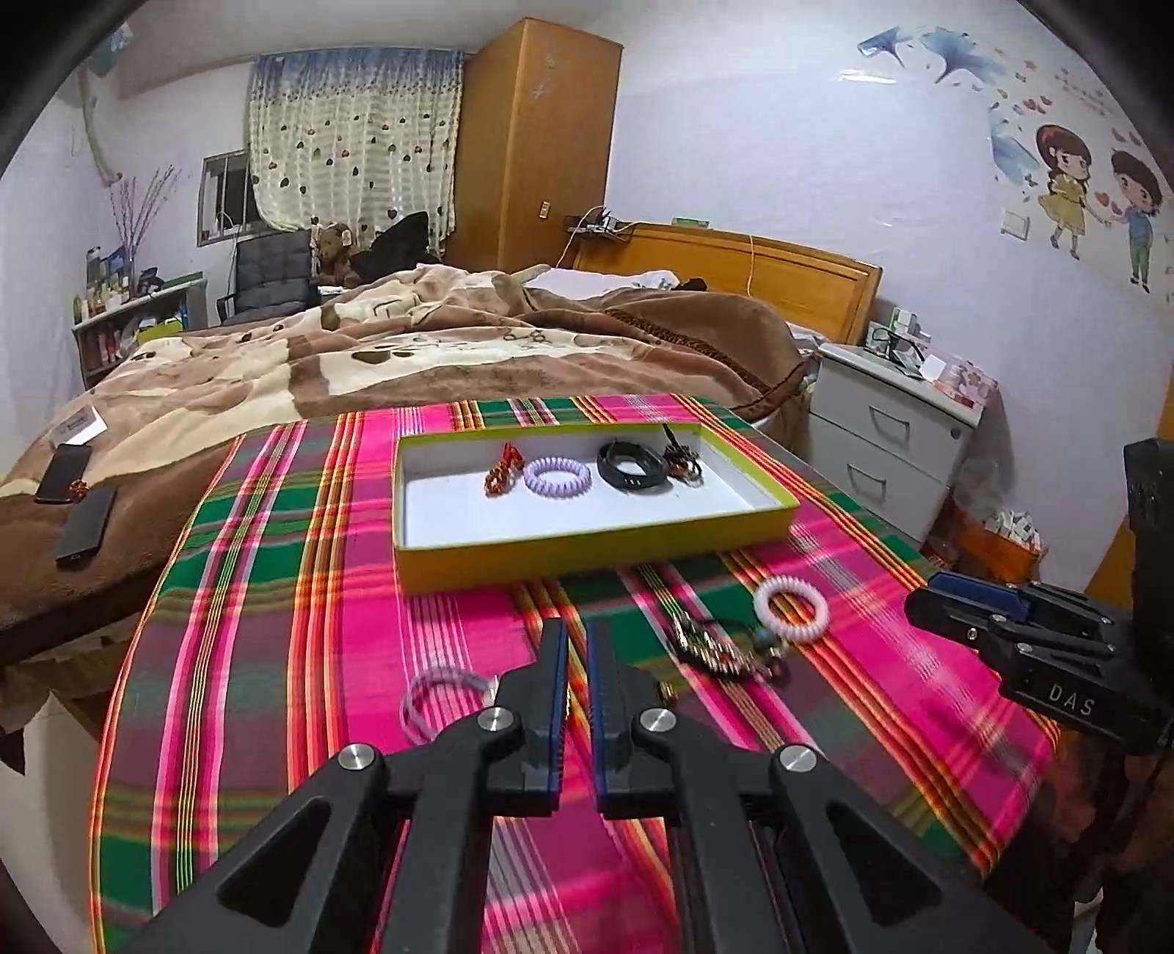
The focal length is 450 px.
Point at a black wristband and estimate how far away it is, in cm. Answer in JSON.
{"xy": [617, 475], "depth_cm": 35.5}
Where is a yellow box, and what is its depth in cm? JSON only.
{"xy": [450, 518], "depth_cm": 30.7}
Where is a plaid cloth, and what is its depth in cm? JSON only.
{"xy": [279, 643], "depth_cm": 19.3}
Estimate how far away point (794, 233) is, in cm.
120.4
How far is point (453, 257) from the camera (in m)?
2.25
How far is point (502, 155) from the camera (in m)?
1.58
